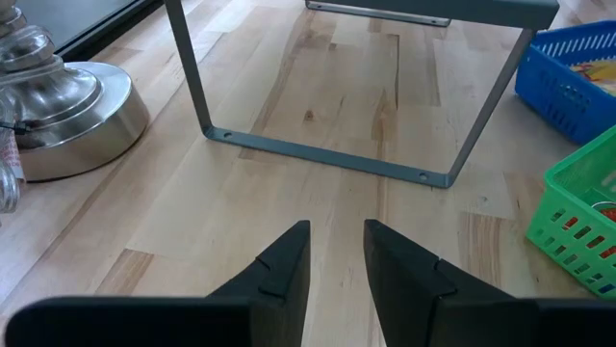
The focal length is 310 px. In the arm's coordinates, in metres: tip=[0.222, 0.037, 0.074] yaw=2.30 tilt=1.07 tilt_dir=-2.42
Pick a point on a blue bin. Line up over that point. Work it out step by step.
Blue bin: at (576, 106)
Where the gripper would land: (328, 317)
Gap right in the picture ≈ 0.223 m
Gap up in the picture ≈ 0.167 m
Picture right, in the arm's axes = (cos(yaw), sin(yaw)) = (cos(2.30), sin(2.30)) = (-0.666, 0.746)
Picture up, in the arm's axes = (-sin(yaw), cos(yaw)) = (-0.746, -0.666)
Move = gap right · picture right + gap up · picture up = 0.223 · (-0.666, 0.746) + 0.167 · (-0.746, -0.666) = (-0.273, 0.055) m
New position = tip + move = (0.222, 0.037) + (-0.273, 0.055) = (-0.051, 0.092) m
Length of the move = √((-0.273)² + 0.055²) = 0.278 m
Lined up to begin with (within 0.02 m)? 0.278 ≥ 0.02, so no
